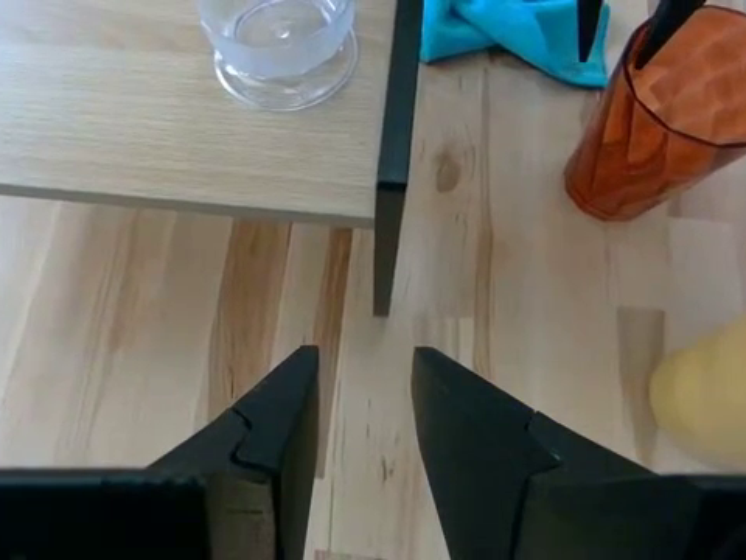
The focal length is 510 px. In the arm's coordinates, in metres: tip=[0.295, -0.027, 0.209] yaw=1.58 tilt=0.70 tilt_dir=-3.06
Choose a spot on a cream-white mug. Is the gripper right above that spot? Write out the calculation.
Cream-white mug: at (745, 388)
Where the gripper would land: (366, 436)
Error right in the image: about 0.178 m
Error up in the image: about 0.015 m
Image right, in the arm's axes = (cos(yaw), sin(yaw)) = (cos(1.58), sin(1.58)) = (-0.009, 1.000)
Image up, in the arm's axes = (-sin(yaw), cos(yaw)) = (-1.000, -0.009)
Move = error right * image right + error up * image up = 0.178 * (-0.009, 1.000) + 0.015 * (-1.000, -0.009) = (-0.017, 0.178) m
Target = tip + move = (0.295, -0.027) + (-0.017, 0.178) = (0.278, 0.151) m
Length of the move = sqrt((-0.017)^2 + 0.178^2) = 0.179 m
Lined up (within 0.02 m)? 0.179 >= 0.02, so no
